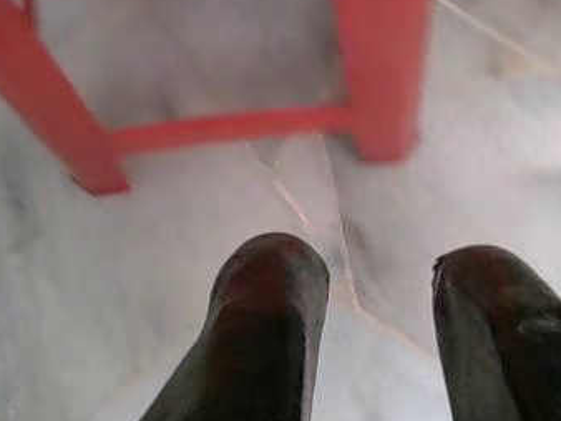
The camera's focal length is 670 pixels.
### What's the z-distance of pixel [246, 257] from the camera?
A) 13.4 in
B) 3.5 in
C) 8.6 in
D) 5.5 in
B

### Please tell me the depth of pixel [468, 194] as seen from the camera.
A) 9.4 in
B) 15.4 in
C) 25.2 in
C

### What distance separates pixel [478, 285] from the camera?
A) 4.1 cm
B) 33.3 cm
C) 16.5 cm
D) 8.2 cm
D

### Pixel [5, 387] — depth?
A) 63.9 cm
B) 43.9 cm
A

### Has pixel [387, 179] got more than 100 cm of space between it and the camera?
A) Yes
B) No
B

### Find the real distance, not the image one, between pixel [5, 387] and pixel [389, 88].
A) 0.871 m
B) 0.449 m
B

